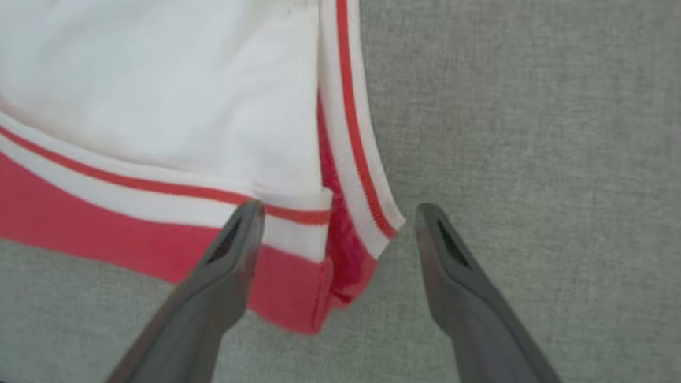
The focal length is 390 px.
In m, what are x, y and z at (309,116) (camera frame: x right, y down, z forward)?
(-0.010, -0.023, 0.118)

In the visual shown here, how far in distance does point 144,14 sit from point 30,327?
12.2 centimetres

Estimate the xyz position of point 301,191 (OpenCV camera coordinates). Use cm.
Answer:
(-1.2, 0.0, 12.0)

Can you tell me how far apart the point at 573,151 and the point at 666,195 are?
0.030m

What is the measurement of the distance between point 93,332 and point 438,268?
127 millimetres

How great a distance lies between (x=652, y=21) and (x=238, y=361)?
17.1 centimetres

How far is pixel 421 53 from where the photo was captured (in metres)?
0.119

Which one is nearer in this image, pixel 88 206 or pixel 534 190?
pixel 534 190

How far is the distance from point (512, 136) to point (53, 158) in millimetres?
154

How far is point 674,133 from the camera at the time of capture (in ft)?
0.368

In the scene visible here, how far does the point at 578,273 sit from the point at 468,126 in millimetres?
54

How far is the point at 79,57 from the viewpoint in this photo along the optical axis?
129 millimetres

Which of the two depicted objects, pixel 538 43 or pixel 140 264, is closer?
pixel 538 43

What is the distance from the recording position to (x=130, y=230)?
135 millimetres

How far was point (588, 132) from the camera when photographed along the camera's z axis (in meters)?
0.114

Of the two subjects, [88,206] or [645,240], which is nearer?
[645,240]

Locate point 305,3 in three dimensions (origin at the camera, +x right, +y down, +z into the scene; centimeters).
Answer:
(-1.1, -6.0, 11.9)

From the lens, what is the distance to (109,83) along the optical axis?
12.9 cm

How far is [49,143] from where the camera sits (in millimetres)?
133

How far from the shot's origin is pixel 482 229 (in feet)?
0.387

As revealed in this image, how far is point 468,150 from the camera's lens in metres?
0.118
